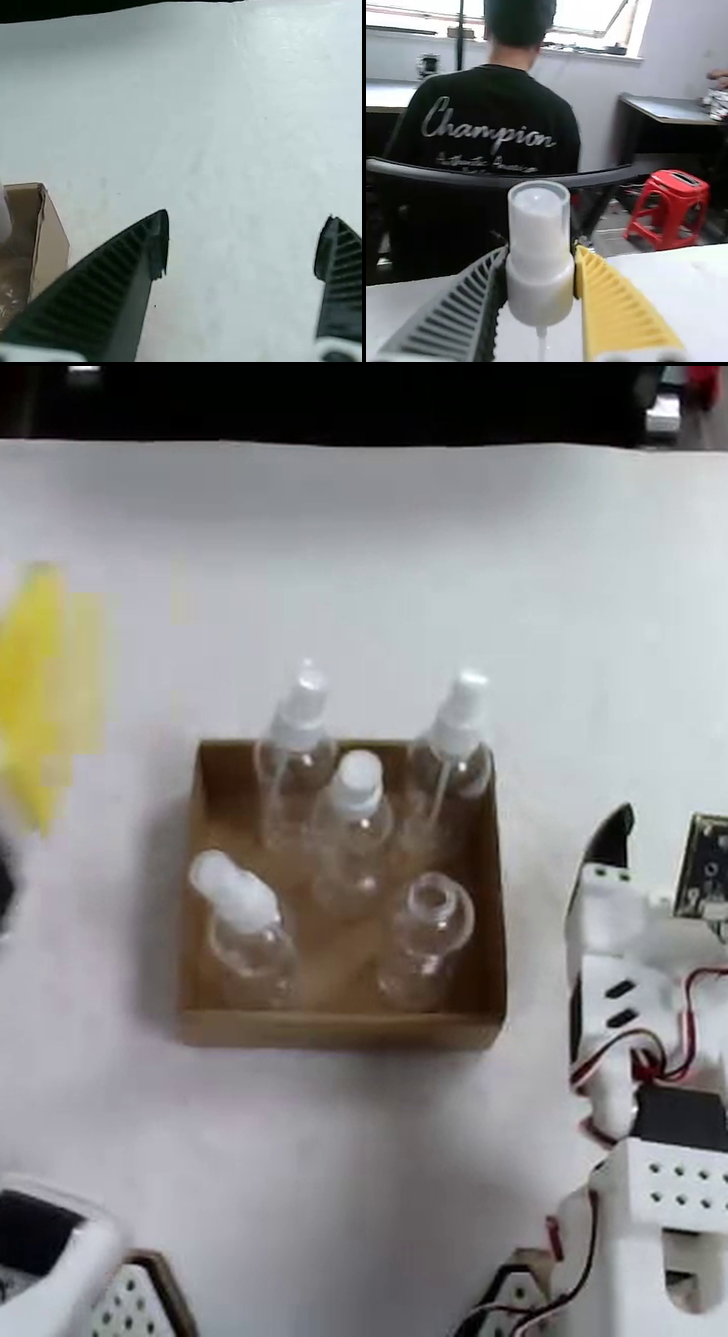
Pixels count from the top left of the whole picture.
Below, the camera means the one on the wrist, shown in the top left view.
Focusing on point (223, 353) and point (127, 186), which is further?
point (127, 186)

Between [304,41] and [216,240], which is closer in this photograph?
[216,240]

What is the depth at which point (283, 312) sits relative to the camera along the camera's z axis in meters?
0.21

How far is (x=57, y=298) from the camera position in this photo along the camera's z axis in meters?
0.10

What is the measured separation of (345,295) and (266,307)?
0.417 feet

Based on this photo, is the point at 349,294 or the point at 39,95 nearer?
the point at 349,294

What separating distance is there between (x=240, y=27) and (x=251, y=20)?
0.061ft

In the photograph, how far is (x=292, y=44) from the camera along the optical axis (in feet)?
1.27

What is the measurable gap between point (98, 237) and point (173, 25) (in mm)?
261

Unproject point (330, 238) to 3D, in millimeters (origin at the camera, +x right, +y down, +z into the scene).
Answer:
(41, 16, 115)

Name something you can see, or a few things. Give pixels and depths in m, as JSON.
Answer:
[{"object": "brown cardboard box", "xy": [52, 231], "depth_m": 0.204}]

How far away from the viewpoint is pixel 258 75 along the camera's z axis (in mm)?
354

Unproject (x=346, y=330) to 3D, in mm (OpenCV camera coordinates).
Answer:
(32, 29, 80)

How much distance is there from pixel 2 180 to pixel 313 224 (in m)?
0.20

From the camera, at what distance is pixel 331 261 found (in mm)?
105

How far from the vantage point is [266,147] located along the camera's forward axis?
0.29 m

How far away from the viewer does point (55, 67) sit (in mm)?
374

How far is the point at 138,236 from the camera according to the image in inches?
4.90
